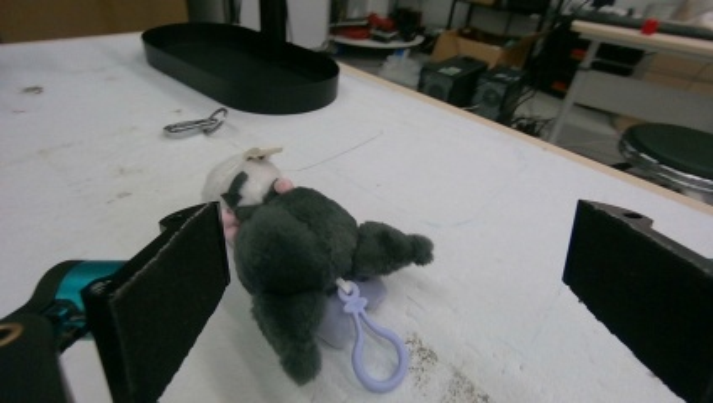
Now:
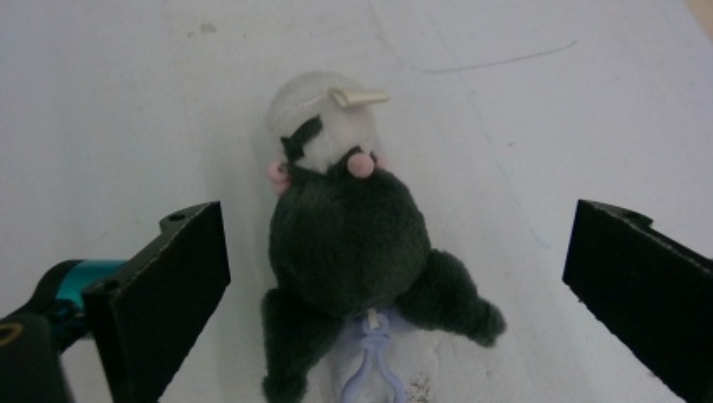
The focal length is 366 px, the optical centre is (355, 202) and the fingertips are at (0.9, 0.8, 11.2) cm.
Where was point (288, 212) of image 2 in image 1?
[246, 231]
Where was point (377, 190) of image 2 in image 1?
[301, 191]
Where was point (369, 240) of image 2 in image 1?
[311, 213]
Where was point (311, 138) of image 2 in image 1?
[243, 184]
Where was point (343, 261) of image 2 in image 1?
[300, 231]
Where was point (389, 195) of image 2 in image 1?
[311, 191]
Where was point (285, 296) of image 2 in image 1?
[269, 292]
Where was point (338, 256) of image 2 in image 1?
[295, 230]
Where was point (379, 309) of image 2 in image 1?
[345, 278]
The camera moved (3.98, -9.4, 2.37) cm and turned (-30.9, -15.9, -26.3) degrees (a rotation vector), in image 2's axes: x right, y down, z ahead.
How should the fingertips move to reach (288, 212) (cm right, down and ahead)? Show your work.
Match in image 1: (246, 231)
Lens distortion: small
With the camera's turn undone = (246, 231) rotated by (30.9, 15.9, 26.3) degrees = (389, -5)
Disparity in y = -5 - 212 = -217 px
Pixels from centre = -5 - 202 = -207 px
Depth = (focal length * move down - pixels from centre * move ahead) / disparity = (366 * (-9.4) - (-207) * 2.37) / (-217) = (-3440.4 - (-490.59)) / (-217) = -2949.81 / (-217) = 13.6 cm
Right of the camera = (x - centre x) * depth / focal length = (288 - 355) * 13.6 / 366 = -2.5 cm
Down from the camera = (y - centre y) * depth / focal length = (212 - 202) * 13.6 / 366 = 0.4 cm
From the fingertips = (right, down, depth) - fingertips = (-2.5, 0.4, 13.6) - (0.9, 0.8, 11.2) = (-3.4, -0.4, 2.4) cm
Would closing now pinch that exact spot? no
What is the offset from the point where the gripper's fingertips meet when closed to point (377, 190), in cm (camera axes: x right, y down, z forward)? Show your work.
Match in image 1: (301, 191)
Lens distortion: small
With the camera's turn undone = (301, 191) rotated by (30.9, 15.9, 26.3) degrees = (467, -29)
Disparity in y = -29 - 190 = -219 px
Pixels from centre = -29 - 202 = -231 px
Depth = (focal length * move down - pixels from centre * move ahead) / disparity = (366 * (-9.4) - (-231) * 2.37) / (-219) = (-3440.4 - (-547.47)) / (-219) = -2892.93 / (-219) = 13.2 cm
Right of the camera = (x - centre x) * depth / focal length = (377 - 355) * 13.2 / 366 = 0.8 cm
Down from the camera = (y - centre y) * depth / focal length = (190 - 202) * 13.2 / 366 = -0.4 cm
From the fingertips = (right, down, depth) - fingertips = (0.8, -0.4, 13.2) - (0.9, 0.8, 11.2) = (-0.1, -1.2, 2.0) cm
Would closing now pinch that exact spot? no
